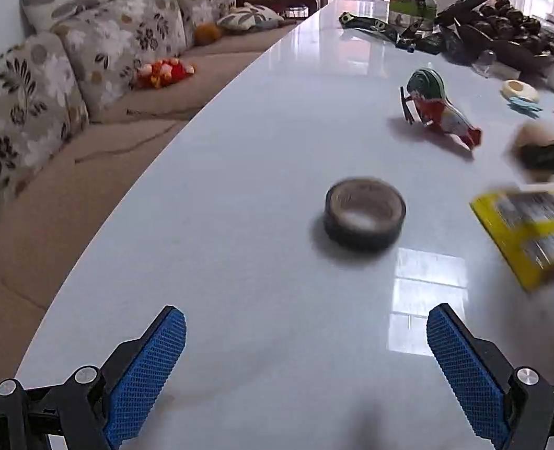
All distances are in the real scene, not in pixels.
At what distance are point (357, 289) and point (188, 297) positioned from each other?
9.1cm

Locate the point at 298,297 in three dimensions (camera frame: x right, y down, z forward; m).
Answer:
(0.011, 0.038, 0.164)

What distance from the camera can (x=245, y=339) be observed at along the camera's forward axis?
15.0 centimetres

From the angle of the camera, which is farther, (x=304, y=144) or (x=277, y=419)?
(x=304, y=144)

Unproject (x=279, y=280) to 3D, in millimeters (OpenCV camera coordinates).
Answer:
(1, 30, 172)

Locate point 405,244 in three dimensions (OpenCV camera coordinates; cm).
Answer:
(7.7, 1.2, 18.1)

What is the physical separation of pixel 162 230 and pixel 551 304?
9.99 inches

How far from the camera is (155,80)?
121.8 centimetres

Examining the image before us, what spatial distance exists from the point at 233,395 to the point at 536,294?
181 millimetres

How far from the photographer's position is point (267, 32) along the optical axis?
1.81 meters

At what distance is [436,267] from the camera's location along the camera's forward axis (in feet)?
0.55

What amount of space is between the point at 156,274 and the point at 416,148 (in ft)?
0.74

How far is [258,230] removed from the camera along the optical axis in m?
0.20

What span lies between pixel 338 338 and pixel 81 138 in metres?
1.25

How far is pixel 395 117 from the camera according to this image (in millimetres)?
290

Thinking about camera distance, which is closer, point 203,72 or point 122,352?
point 122,352

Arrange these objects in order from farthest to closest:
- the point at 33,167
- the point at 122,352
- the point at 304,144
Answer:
1. the point at 33,167
2. the point at 304,144
3. the point at 122,352

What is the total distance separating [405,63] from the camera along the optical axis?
0.41m

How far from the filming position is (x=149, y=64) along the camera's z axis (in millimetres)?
1368

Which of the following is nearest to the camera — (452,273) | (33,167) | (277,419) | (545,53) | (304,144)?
(277,419)

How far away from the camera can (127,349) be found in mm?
85

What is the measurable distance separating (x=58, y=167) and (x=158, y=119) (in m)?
0.41

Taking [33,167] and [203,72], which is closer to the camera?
[33,167]
